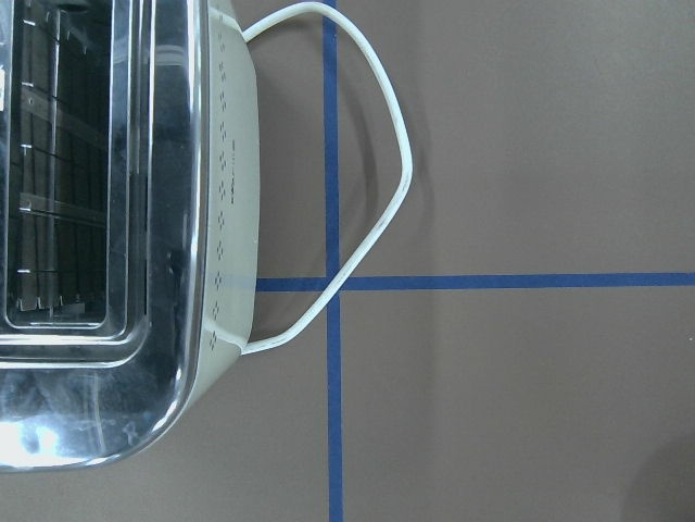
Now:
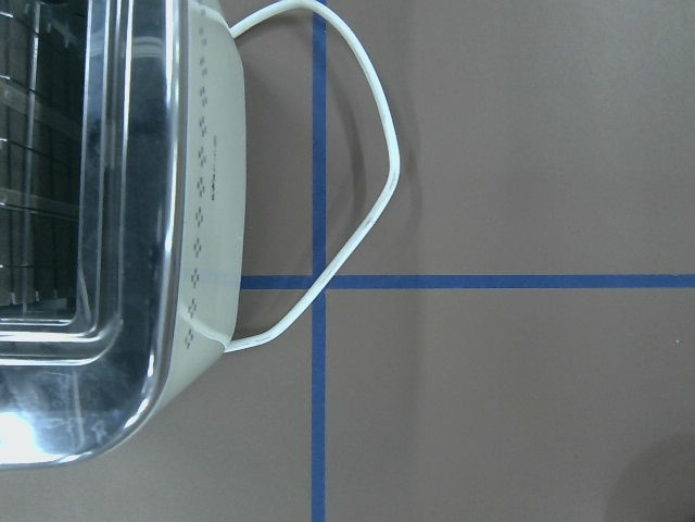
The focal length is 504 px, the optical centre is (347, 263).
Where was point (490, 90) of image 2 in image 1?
[500, 91]
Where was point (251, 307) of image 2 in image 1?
[266, 309]
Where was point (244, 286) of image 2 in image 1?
[260, 289]
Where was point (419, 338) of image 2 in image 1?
[433, 338]
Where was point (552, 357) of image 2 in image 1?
[565, 355]
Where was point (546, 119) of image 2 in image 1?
[556, 118]
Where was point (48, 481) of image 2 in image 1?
[67, 485]
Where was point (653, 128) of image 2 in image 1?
[662, 127]
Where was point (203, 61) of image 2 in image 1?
[222, 66]
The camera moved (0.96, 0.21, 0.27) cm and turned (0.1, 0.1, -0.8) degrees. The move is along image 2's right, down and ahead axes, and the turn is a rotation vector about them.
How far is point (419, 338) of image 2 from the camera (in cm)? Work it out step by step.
Match in image 1: (433, 338)
Lens distortion: small
Without the rotation = (433, 338) rotated by (-0.1, -0.1, 0.8) degrees = (431, 340)
Shift in x = 431 - 419 = 12 px
Pixels from centre = 431 - 347 = 84 px
Depth = (focal length × move right - pixels from centre × move ahead) / shift = (504 × 0.96 - 84 × 0.27) / 12 = (483.84 - 22.68) / 12 = 461.16 / 12 = 38.4 cm
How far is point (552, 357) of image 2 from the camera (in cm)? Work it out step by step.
Match in image 1: (565, 355)
Lens distortion: small
Without the rotation = (565, 355) rotated by (-0.1, -0.1, 0.8) degrees = (563, 359)
Shift in x = 563 - 552 = 11 px
Pixels from centre = 563 - 347 = 216 px
Depth = (focal length × move right - pixels from centre × move ahead) / shift = (504 × 0.96 - 216 × 0.27) / 11 = (483.84 - 58.32) / 11 = 425.52 / 11 = 38.7 cm
